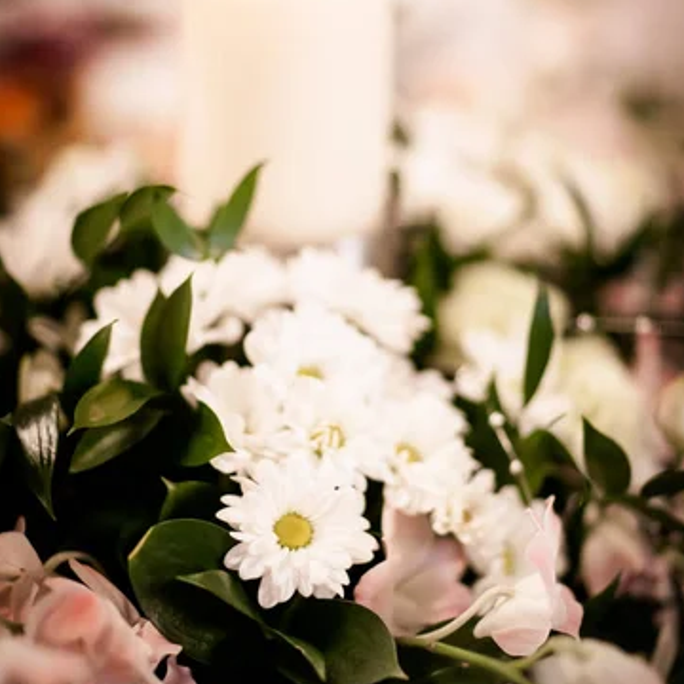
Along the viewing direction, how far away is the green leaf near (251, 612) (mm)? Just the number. 463
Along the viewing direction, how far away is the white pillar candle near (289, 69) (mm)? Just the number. 613
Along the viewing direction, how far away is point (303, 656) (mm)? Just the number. 468
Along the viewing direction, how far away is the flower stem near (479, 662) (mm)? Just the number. 467
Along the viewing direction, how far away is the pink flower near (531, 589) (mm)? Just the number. 458
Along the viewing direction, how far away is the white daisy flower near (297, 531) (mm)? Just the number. 462
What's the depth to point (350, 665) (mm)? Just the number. 461
